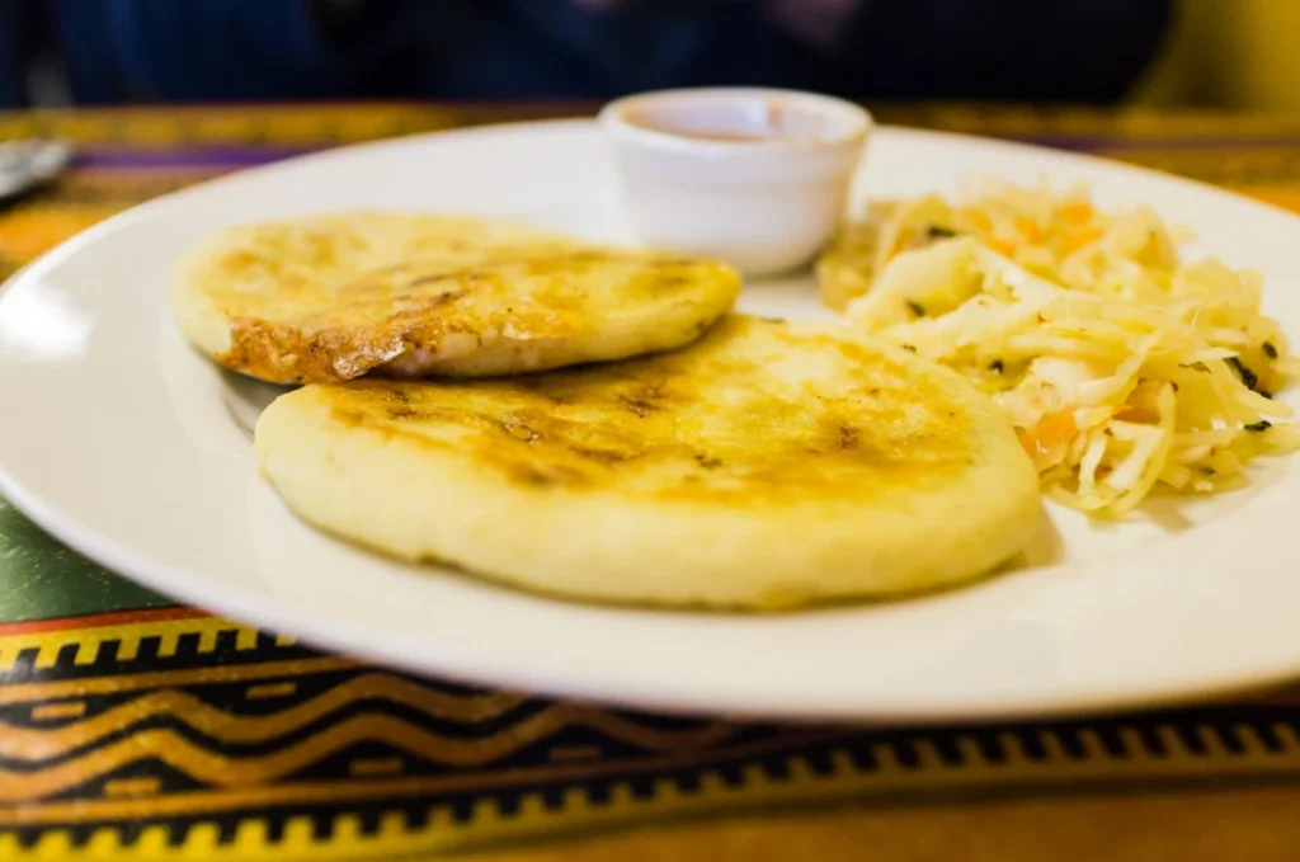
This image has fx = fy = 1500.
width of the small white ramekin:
0.060 m
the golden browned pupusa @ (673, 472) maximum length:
0.122 m
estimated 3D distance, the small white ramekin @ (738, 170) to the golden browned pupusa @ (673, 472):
0.145 m
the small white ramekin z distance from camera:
0.368 m
